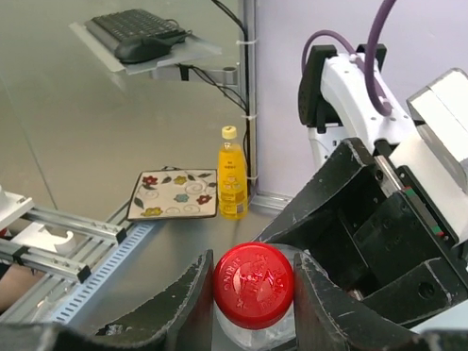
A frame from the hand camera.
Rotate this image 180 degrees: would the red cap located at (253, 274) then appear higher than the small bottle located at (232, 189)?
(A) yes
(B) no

A

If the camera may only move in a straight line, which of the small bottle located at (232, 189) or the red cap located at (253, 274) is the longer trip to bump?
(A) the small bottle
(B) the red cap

A

